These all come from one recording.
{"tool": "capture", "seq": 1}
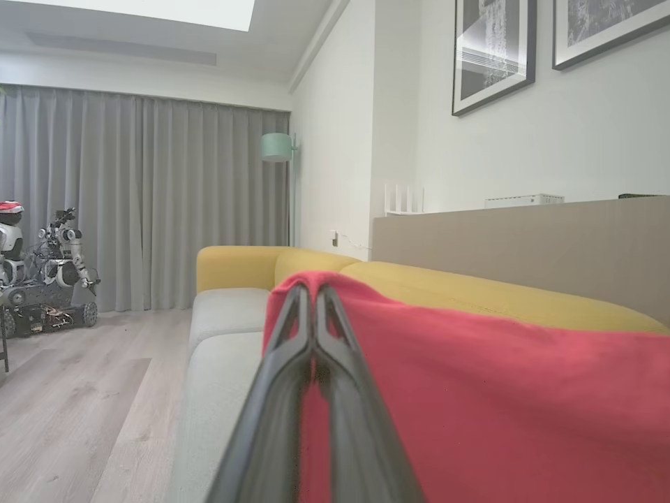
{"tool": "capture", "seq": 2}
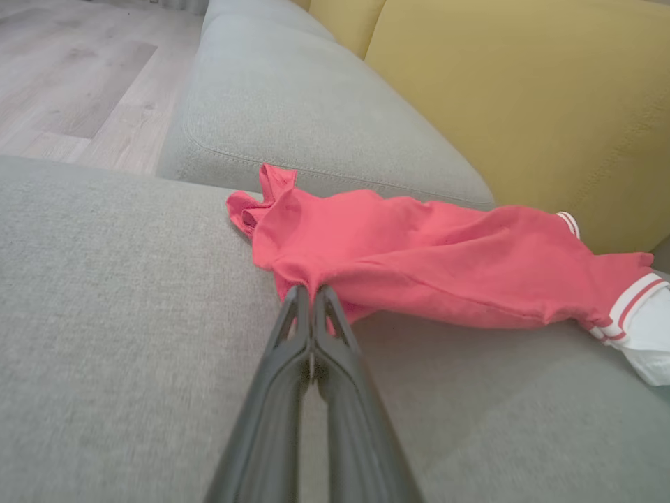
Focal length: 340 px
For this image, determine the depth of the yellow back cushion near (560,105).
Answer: 60cm
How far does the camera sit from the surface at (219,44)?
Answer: 80cm
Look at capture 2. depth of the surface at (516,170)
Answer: 66cm
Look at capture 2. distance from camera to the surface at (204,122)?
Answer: 47cm
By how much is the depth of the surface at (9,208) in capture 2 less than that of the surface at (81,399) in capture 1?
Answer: 127cm
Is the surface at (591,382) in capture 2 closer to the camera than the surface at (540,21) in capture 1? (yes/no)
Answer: yes
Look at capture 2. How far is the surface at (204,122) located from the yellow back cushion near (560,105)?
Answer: 58cm
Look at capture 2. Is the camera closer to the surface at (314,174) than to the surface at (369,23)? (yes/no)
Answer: yes
